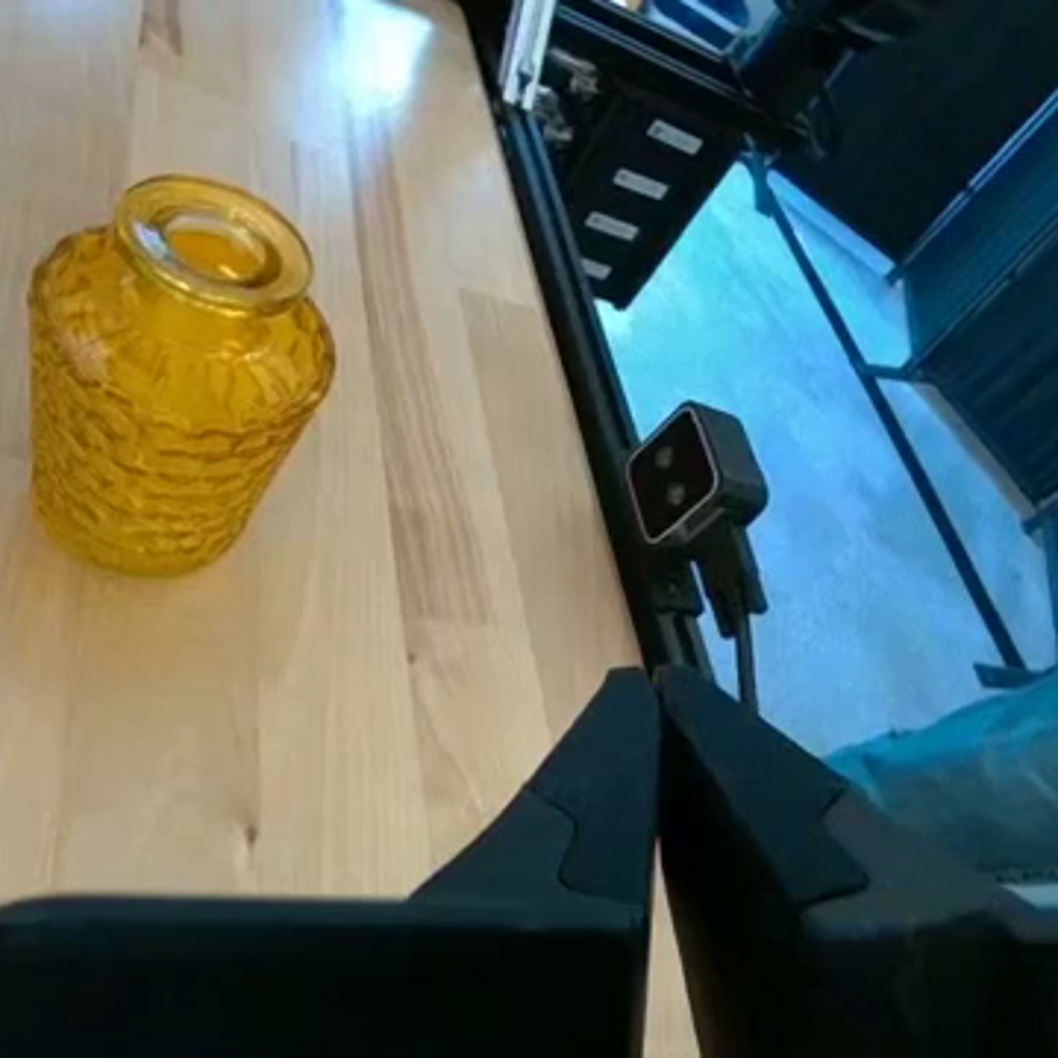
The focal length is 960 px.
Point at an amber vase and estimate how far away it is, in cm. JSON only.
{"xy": [180, 333], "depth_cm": 22.2}
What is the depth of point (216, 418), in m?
0.230
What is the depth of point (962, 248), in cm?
278.9
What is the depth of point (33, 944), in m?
0.035
